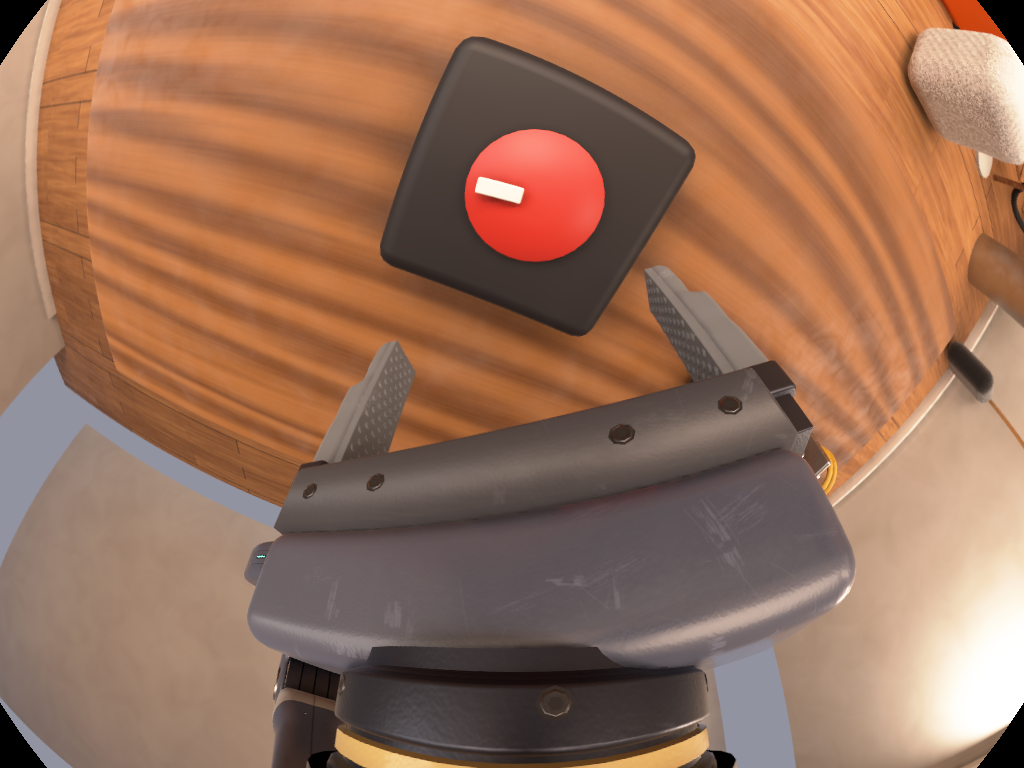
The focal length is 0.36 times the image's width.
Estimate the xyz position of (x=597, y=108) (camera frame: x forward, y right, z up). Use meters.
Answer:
(0.136, 0.041, 0.132)

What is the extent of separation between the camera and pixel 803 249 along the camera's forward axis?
21.6 centimetres

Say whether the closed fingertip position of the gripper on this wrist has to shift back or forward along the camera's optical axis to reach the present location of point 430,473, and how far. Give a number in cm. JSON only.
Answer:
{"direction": "back", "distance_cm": 8.5}

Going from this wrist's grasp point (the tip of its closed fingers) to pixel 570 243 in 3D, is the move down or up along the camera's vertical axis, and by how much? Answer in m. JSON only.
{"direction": "up", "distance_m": 0.046}

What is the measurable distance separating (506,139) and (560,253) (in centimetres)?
6.5

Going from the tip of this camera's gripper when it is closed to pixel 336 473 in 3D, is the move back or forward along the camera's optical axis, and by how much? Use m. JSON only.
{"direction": "back", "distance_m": 0.076}

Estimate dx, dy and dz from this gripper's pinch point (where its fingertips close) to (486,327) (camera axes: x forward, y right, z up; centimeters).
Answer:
(11.7, -2.3, 1.6)

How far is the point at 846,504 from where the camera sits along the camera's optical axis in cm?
192.6

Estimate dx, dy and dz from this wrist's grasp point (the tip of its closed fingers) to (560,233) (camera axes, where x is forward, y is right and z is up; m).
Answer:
(0.016, 0.020, 0.049)

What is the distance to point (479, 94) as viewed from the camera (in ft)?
0.43

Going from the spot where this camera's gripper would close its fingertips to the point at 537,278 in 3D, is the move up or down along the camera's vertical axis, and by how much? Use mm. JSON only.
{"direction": "up", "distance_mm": 32}

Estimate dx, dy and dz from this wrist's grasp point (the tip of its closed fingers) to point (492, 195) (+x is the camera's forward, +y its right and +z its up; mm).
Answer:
(-1, -13, 61)

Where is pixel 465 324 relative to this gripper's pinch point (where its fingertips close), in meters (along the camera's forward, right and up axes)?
(0.115, -0.039, 0.018)

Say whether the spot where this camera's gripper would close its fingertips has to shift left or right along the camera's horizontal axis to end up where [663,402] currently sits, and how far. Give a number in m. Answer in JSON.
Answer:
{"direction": "right", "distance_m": 0.024}

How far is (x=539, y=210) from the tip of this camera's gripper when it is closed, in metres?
0.06

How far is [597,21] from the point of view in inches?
5.27

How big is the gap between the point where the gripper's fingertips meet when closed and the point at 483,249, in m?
0.06

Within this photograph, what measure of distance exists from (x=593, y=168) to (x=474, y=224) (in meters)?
0.07

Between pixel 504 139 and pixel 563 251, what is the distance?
0.07 m

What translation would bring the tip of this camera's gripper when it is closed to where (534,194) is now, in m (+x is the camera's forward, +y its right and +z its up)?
(0.002, 0.007, 0.063)
